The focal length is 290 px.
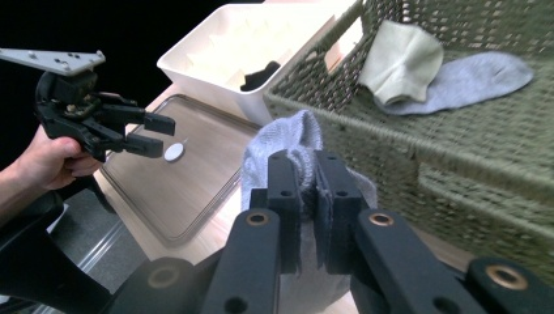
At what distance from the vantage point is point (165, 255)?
34.5 centimetres

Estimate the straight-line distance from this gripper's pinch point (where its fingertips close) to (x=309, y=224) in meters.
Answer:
0.023

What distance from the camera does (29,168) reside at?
1.058ft

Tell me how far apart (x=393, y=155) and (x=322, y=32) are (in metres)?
0.258

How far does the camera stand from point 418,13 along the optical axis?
1.221 ft

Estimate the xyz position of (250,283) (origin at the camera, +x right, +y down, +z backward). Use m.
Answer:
(-0.005, 0.023, -0.050)

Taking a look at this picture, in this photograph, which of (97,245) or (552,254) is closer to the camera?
(552,254)

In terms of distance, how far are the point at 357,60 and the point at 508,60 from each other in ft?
0.518

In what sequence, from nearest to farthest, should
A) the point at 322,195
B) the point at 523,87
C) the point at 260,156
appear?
the point at 322,195
the point at 260,156
the point at 523,87

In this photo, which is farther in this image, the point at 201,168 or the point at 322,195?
the point at 201,168

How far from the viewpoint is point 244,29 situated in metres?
0.571

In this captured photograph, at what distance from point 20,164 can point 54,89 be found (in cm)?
9.9

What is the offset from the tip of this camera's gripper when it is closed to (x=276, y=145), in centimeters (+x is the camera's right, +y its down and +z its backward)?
(-0.9, -1.1, -0.7)

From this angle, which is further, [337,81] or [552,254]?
[337,81]

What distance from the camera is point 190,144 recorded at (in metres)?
0.461

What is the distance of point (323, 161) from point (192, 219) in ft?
0.994

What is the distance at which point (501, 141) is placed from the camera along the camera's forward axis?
0.897ft

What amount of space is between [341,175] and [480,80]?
32.2cm

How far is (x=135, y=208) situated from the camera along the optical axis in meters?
0.409

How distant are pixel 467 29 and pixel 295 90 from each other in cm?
24.1

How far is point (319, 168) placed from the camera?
0.312 ft

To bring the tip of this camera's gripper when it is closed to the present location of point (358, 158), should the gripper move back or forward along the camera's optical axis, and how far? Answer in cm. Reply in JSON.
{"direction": "forward", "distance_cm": 12.5}

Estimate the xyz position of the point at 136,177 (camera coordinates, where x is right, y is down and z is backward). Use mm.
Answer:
(-228, 35, -461)

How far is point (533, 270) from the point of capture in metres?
0.190

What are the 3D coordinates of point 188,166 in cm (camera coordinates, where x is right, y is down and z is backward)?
(-13.2, 1.7, -42.8)

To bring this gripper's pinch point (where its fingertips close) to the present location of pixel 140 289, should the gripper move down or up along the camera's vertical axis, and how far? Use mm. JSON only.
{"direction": "down", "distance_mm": 18}

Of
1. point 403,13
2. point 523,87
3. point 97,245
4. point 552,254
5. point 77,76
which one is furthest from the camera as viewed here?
point 97,245
